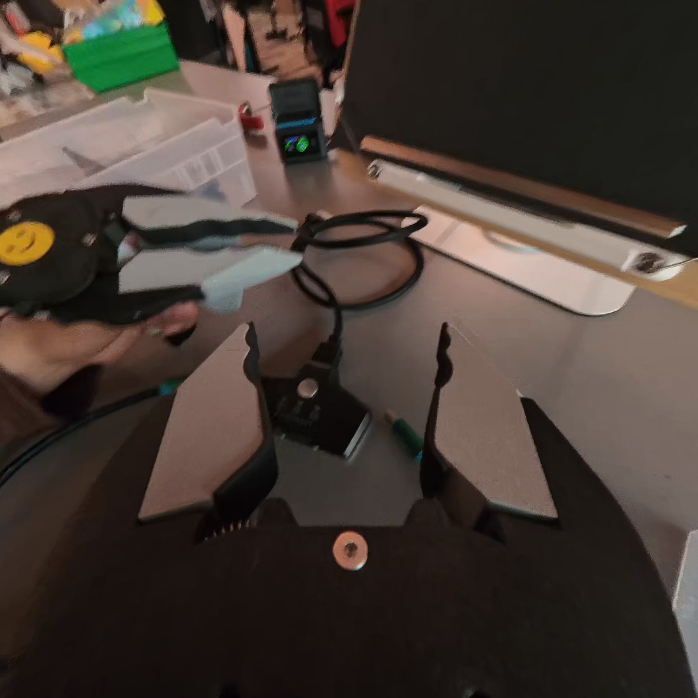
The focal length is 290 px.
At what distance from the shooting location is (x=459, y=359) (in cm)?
10.5

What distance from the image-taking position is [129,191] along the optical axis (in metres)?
0.180

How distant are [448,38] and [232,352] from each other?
246 mm

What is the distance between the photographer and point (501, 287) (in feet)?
0.911

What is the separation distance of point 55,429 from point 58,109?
1.044m

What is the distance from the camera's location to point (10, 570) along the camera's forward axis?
0.608 ft

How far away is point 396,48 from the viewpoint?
21.3cm

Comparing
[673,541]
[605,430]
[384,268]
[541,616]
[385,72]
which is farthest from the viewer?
[384,268]

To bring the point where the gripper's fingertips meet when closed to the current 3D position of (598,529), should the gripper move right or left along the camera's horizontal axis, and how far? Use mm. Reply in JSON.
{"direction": "right", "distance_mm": 49}

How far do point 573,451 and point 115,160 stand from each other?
1.994ft

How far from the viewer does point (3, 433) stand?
214 mm

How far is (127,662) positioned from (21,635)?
0.237 metres

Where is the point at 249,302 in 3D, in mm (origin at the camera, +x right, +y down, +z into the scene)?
(-102, -48, 301)

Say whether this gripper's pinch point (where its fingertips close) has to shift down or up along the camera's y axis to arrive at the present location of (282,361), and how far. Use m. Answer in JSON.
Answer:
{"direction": "down", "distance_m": 0.025}

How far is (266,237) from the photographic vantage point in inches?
14.69

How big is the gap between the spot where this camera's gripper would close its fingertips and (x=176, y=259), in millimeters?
106

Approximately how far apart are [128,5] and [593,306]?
1.314 metres

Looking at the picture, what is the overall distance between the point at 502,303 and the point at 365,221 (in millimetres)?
174

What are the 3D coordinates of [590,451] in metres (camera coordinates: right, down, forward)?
(0.157, 0.067, 0.190)

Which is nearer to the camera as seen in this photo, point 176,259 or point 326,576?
point 326,576

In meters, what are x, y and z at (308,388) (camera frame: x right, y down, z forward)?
(-0.029, 0.029, 0.214)

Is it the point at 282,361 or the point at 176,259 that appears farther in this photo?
the point at 282,361

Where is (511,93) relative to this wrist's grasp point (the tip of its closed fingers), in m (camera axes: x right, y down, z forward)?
(0.100, -0.141, 0.026)

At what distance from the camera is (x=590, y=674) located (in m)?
0.038

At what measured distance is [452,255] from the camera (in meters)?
0.305

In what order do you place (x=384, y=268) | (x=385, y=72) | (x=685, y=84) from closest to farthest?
(x=685, y=84) → (x=385, y=72) → (x=384, y=268)

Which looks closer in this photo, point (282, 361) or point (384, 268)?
point (282, 361)
